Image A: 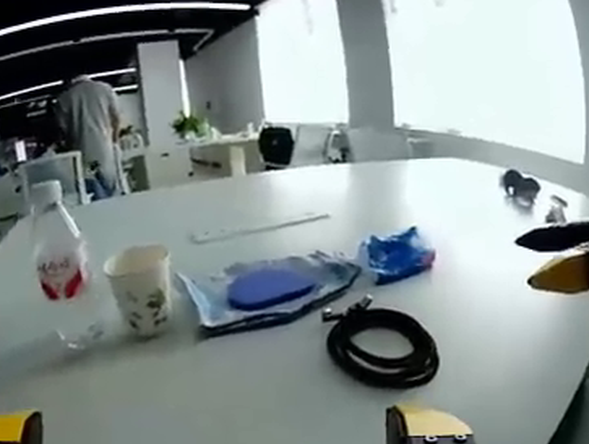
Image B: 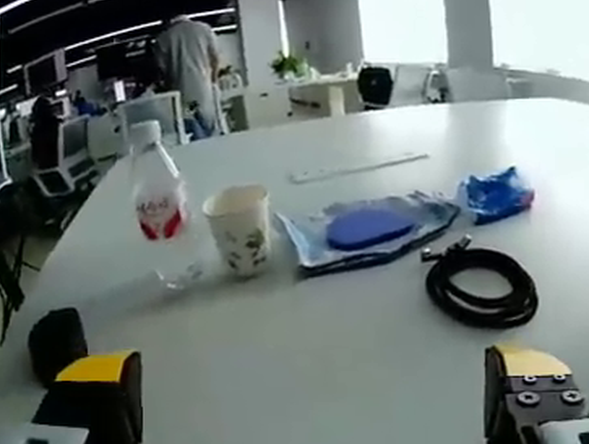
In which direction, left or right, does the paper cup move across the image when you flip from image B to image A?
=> left
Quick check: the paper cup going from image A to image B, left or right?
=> right
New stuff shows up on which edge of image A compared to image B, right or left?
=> right
